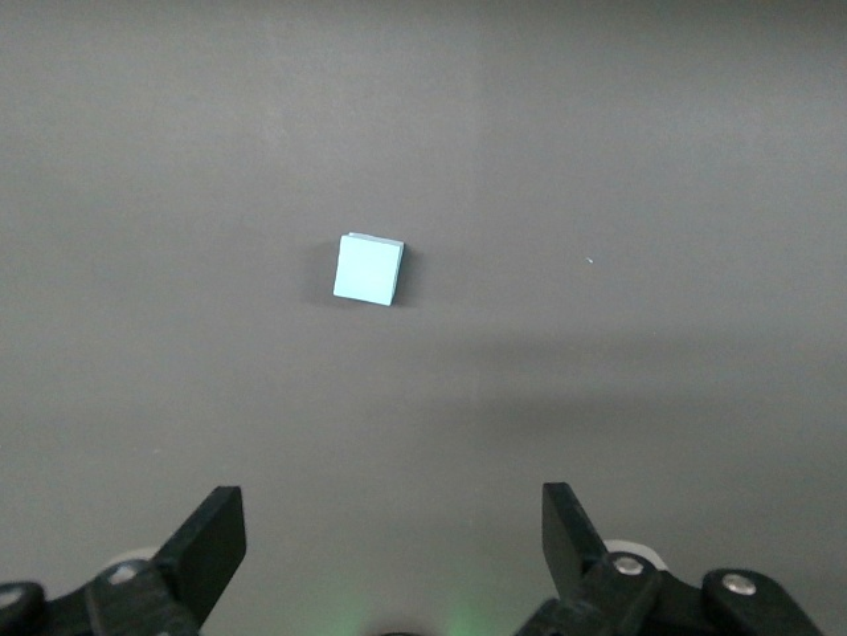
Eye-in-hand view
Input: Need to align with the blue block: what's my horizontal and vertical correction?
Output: Left: 1.9 inches; up: 3.7 inches.
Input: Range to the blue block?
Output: 19.6 inches.
